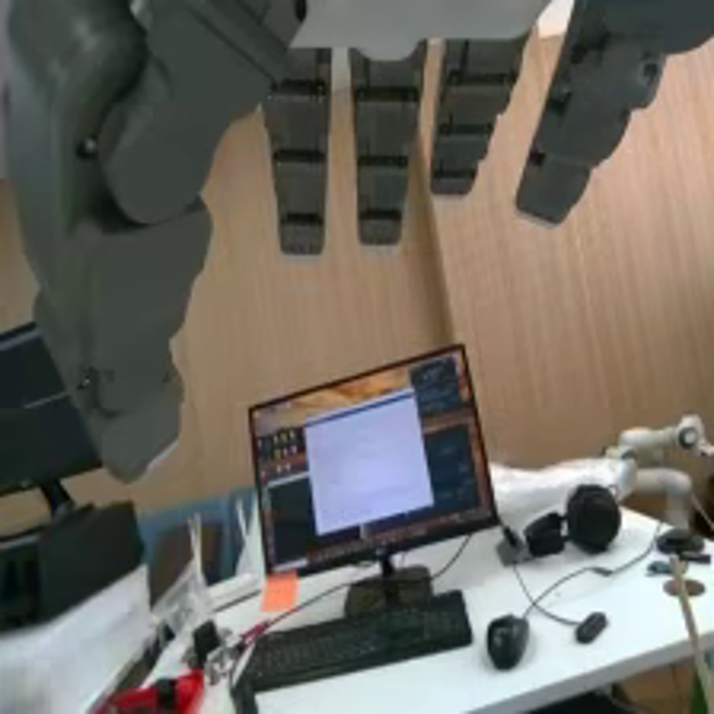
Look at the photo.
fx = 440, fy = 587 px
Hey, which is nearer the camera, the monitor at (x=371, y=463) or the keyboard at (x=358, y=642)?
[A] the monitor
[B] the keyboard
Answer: [B]
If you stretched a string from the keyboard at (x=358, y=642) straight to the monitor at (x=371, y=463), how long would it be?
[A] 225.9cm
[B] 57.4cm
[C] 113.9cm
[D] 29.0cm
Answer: [D]
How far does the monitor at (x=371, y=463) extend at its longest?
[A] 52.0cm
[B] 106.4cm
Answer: [A]
